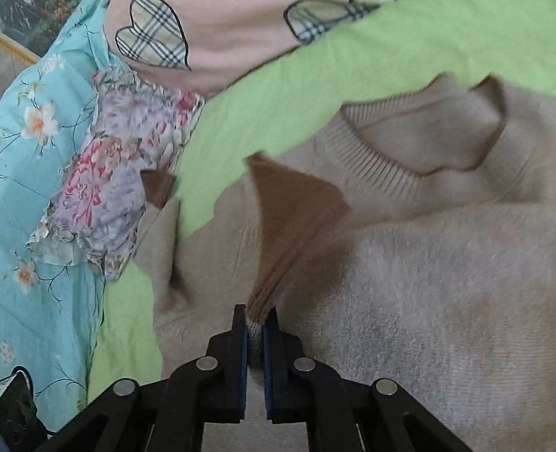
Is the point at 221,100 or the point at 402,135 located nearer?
the point at 402,135

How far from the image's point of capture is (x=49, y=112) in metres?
0.383

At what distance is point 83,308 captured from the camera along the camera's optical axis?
0.423 metres

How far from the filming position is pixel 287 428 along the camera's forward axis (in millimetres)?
137

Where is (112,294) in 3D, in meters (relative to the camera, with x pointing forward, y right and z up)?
(0.457, -0.337, -0.137)

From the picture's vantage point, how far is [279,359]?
0.076 metres

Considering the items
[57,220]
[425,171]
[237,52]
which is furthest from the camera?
[57,220]

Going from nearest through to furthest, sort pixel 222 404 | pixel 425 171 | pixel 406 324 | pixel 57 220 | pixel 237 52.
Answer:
1. pixel 222 404
2. pixel 406 324
3. pixel 425 171
4. pixel 237 52
5. pixel 57 220

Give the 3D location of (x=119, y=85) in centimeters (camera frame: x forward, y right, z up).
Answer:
(46.8, -35.1, 33.3)

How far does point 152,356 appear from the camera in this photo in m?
0.277

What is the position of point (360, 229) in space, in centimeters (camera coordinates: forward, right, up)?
(16.1, 5.2, -0.2)

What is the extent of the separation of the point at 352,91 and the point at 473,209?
0.552 feet

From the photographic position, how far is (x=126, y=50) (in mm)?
393

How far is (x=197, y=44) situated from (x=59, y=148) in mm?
372

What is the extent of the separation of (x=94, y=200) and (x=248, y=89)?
358mm

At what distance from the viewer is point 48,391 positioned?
28.6 centimetres

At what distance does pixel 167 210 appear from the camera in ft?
1.285

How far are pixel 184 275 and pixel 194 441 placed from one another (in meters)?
0.271

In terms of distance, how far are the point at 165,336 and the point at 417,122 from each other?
292 mm

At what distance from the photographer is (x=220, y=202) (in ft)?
0.941

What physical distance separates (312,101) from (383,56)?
97 millimetres

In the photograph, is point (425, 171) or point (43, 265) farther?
point (43, 265)
